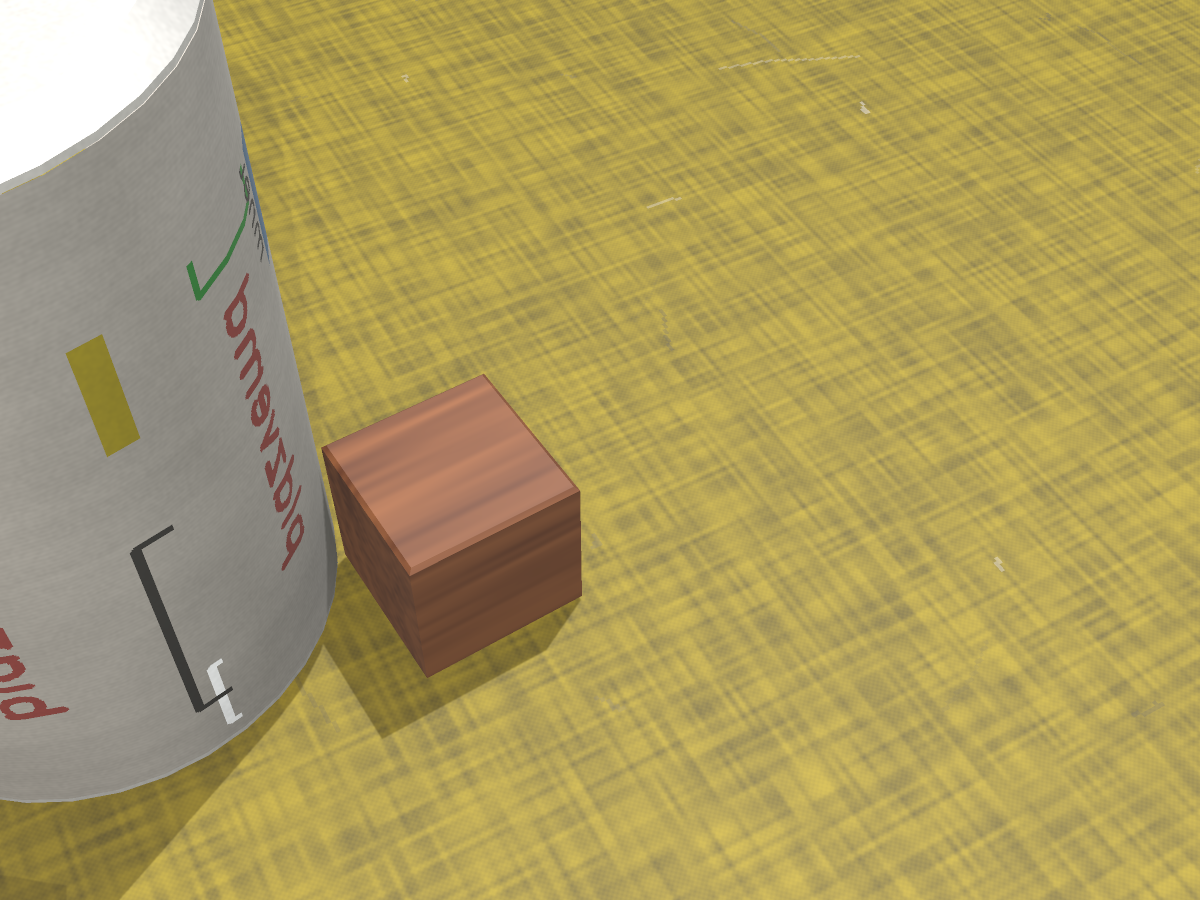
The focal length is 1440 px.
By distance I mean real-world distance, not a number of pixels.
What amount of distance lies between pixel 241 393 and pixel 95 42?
1.93 inches

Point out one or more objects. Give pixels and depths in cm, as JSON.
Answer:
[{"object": "cube", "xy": [457, 522], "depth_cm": 20.4}]

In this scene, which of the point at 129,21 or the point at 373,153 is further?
the point at 373,153

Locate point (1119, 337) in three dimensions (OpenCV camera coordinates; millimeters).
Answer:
(96, -21, 267)

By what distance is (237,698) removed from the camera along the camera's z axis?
20.3cm

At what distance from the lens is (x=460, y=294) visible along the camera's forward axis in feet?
0.901

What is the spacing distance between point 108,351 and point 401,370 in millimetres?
113

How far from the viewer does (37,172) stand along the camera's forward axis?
132 millimetres

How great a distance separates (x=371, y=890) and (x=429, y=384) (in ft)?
0.312

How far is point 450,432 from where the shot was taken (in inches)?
8.45

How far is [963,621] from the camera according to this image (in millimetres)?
226

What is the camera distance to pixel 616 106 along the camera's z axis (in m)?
0.313

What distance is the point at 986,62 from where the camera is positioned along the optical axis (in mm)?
324

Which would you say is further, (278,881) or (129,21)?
(278,881)

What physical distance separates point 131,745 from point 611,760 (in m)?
0.067

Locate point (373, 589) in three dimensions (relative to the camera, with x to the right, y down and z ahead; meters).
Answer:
(-0.035, 0.022, 0.226)

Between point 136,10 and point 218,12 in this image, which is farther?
point 218,12

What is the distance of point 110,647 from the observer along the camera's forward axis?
0.588 feet
